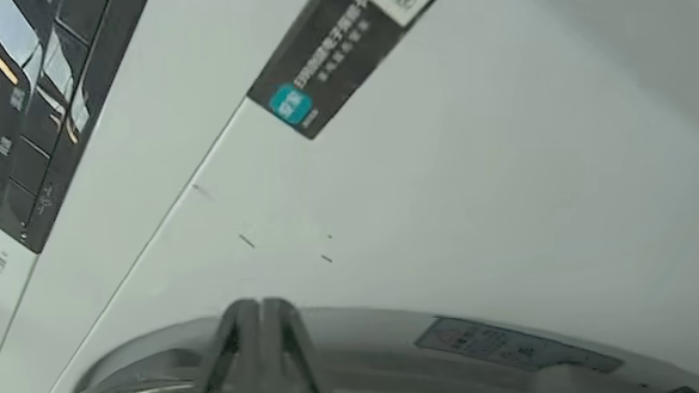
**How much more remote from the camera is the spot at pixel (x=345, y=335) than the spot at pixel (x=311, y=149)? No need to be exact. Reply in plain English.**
Taking the spot at pixel (x=311, y=149) as the reference, the spot at pixel (x=345, y=335) is farther away by 49 millimeters.

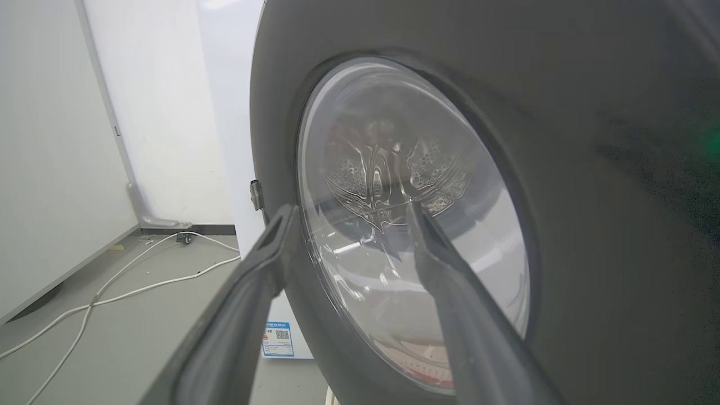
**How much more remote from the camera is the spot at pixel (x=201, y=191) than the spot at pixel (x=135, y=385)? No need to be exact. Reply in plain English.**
Taking the spot at pixel (x=135, y=385) as the reference, the spot at pixel (x=201, y=191) is farther away by 527 millimeters.

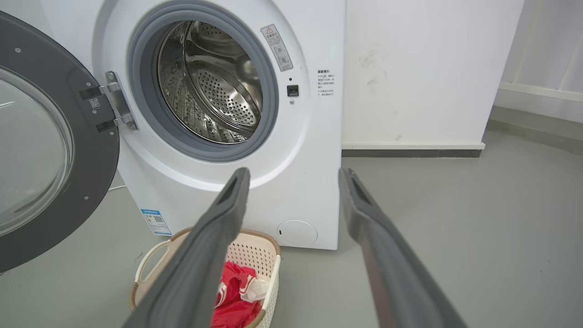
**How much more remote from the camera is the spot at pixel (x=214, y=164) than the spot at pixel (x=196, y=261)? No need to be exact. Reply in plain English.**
Taking the spot at pixel (x=196, y=261) as the reference, the spot at pixel (x=214, y=164) is farther away by 515 millimeters.

